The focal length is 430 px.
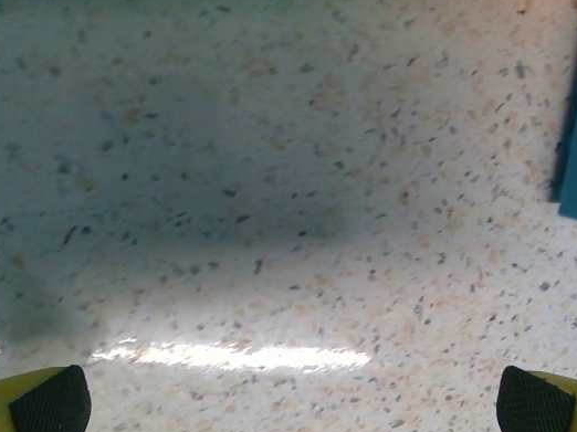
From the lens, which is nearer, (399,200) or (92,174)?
(92,174)

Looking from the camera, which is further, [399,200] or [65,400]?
[399,200]

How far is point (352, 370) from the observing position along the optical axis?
0.13 m

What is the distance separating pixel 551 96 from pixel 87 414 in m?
0.16

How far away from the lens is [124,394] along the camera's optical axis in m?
0.11

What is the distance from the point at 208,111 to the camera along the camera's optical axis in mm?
107

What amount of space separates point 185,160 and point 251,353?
5.7cm

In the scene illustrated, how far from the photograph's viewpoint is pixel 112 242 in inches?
4.18

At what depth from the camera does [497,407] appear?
0.305 ft

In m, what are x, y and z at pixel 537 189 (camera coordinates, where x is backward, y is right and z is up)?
(-0.140, 0.081, 0.009)

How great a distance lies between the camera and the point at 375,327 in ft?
0.44

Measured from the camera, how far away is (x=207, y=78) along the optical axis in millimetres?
105

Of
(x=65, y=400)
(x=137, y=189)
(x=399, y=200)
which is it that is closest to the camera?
(x=65, y=400)

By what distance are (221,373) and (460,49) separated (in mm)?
114

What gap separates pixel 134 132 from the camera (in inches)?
4.05

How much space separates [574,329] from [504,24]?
11.3 cm

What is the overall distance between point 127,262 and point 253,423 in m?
0.06

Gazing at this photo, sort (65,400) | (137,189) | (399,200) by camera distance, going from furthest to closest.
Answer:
(399,200) → (137,189) → (65,400)

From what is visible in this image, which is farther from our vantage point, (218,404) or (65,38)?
(218,404)

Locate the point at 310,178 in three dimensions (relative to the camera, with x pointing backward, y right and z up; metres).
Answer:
(-0.117, 0.006, 0.010)

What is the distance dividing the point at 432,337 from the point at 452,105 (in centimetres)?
7.3

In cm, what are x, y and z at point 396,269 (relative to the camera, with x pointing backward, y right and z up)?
(-13.1, 3.3, -1.6)

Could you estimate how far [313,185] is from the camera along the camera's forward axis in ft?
0.39
